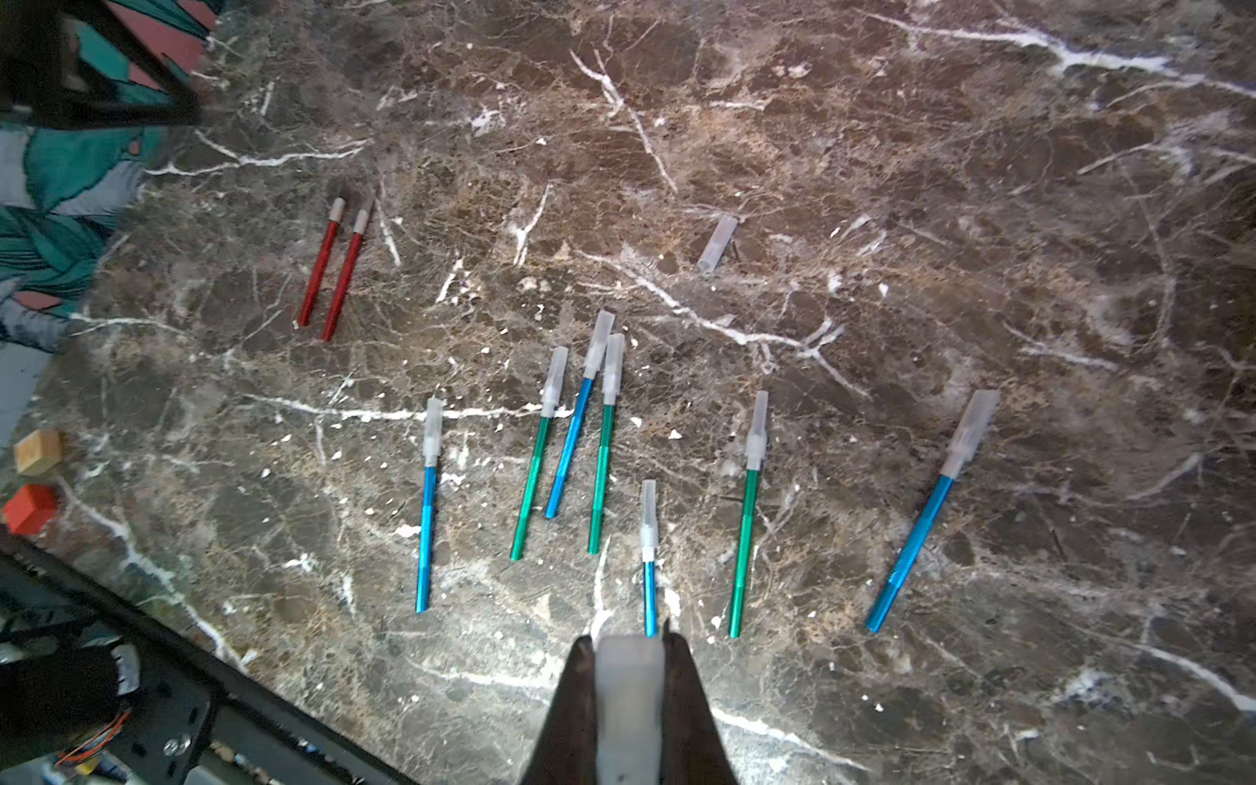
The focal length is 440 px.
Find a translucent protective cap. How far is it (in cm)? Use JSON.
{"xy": [551, 390], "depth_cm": 31.7}
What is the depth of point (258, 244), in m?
0.42
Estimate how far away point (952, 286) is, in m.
0.28
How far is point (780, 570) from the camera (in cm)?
27.1
